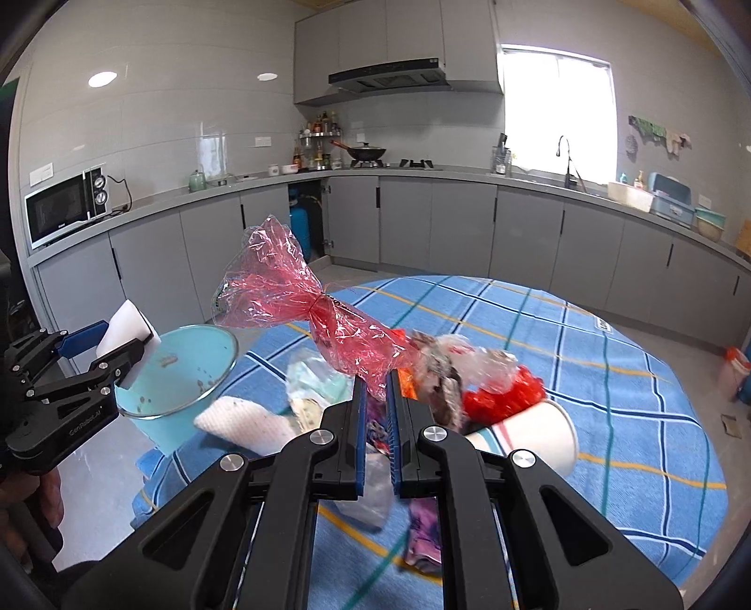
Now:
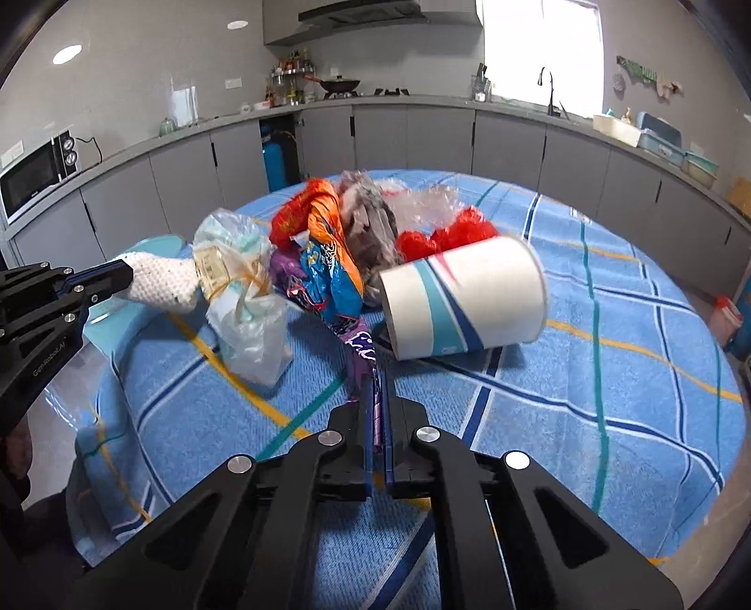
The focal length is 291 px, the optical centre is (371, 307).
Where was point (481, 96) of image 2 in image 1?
[502, 168]
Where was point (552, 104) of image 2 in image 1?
[569, 174]
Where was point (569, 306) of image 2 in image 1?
[589, 437]
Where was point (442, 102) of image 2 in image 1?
[466, 176]
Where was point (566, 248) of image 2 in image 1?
[590, 370]
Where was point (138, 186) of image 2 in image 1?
[167, 240]
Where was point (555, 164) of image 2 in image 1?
[573, 237]
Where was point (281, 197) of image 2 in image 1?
hidden
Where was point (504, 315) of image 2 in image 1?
hidden
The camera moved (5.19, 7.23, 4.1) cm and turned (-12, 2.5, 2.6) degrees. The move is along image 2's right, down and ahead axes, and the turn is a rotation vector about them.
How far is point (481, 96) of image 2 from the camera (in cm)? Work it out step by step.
Match in image 1: (502, 168)
Lens distortion: too large to triangulate
Depth ≈ 159.6 cm
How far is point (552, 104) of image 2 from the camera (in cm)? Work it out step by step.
Match in image 1: (569, 174)
Lens distortion: too large to triangulate
Depth ≈ 133.7 cm
